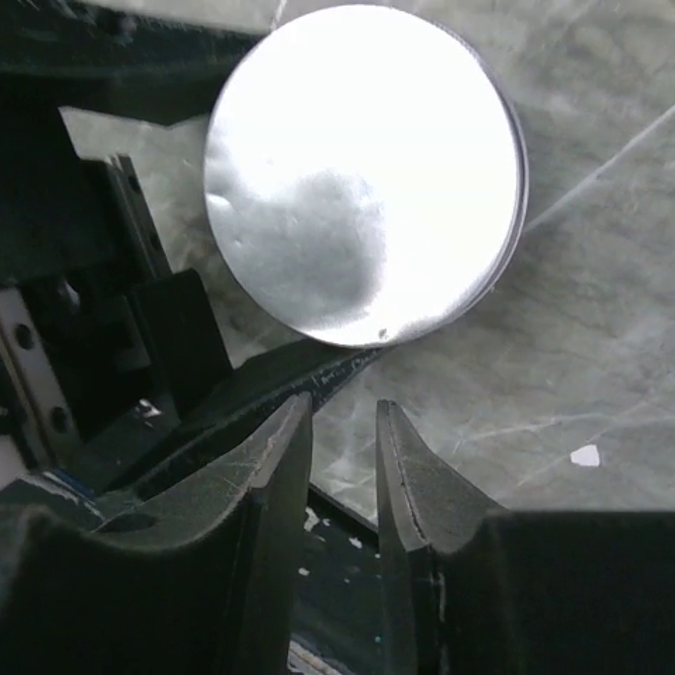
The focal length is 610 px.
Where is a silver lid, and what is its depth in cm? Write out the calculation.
Location: (367, 158)
Edge pixels: (227, 261), (498, 92)
Apparent span = √((498 − 227)² + (261 − 92)²) = 319 px
Physical span ≈ 8.0 cm
Distance = focal length × physical span / apparent span = 610 × 8.0 / 319 = 15.3 cm
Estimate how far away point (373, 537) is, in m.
0.249
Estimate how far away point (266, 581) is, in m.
0.088
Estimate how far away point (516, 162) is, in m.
0.137
